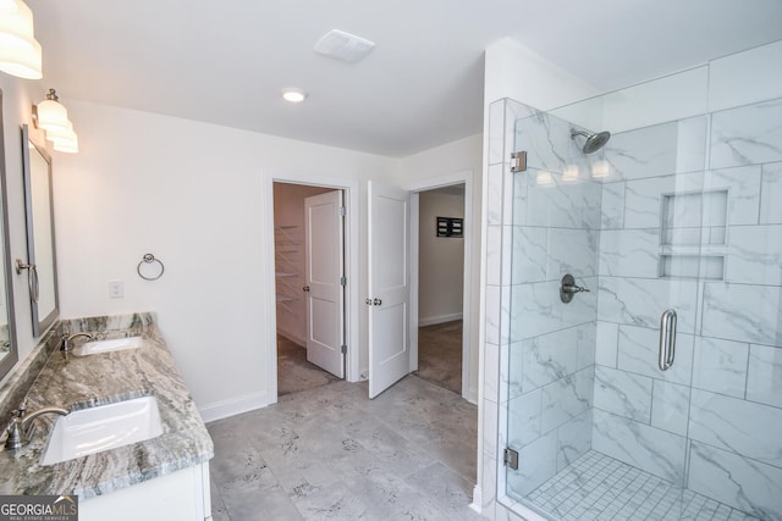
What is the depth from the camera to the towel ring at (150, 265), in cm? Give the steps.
Edge pixels: (136, 267), (164, 267)
Real span across the line of sight ~ 20.2 cm
Span in the image = 164 - 136 = 28 px
Focal length ~ 360 px
Depth = focal length * real span / span in the image = 360 * 20.2 / 28 = 259.7 cm
